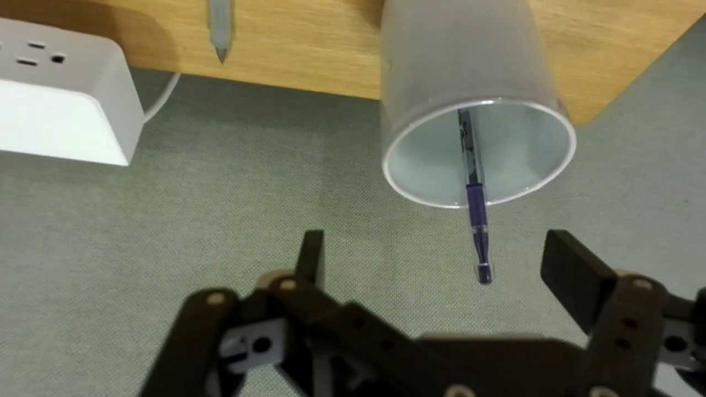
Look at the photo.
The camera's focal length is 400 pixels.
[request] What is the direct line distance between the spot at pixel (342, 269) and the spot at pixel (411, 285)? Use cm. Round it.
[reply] Approx. 6 cm
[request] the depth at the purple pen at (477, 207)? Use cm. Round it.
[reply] Approx. 23 cm
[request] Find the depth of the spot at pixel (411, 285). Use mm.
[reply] Approx. 367 mm
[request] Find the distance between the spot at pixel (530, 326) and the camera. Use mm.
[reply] Approx. 375 mm
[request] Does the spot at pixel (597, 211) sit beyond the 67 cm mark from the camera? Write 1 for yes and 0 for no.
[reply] 0
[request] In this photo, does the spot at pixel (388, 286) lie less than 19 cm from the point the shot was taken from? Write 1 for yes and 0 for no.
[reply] 0
